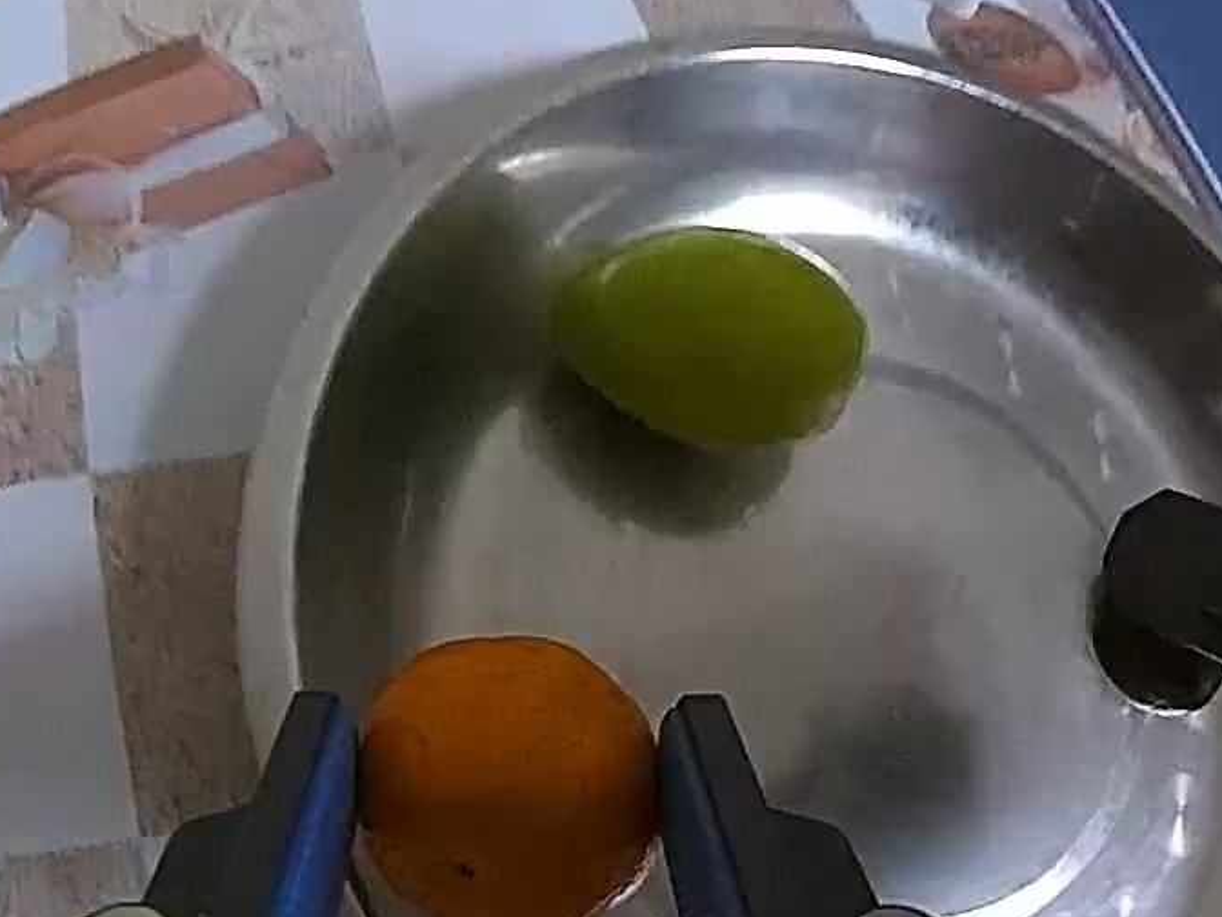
what length is the green mango at (711,335)
(in meters) Round it. Digits only.
0.05
Jaw opening for the green mango at (711,335) in meters? Round it. Digits only.
0.04
Looking at this photo, is the green mango at (711,335) or the orange at (510,761) farther from where the picture was taken?
green mango
